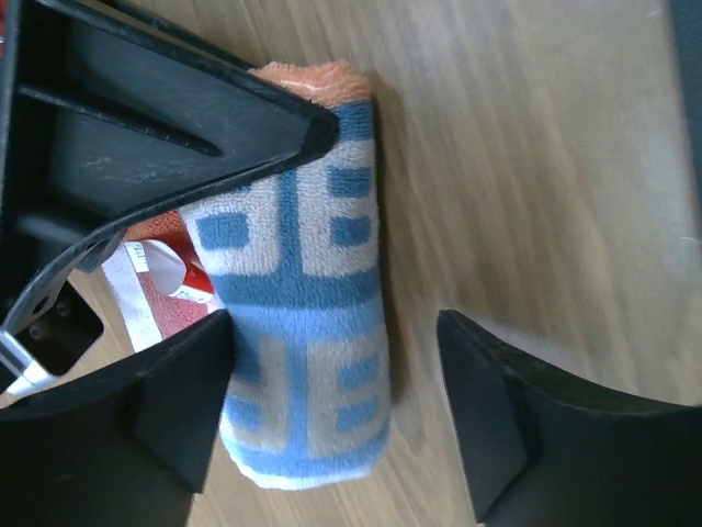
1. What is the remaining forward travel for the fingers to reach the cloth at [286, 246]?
Approx. 8 millimetres
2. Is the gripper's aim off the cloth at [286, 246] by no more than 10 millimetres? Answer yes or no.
No
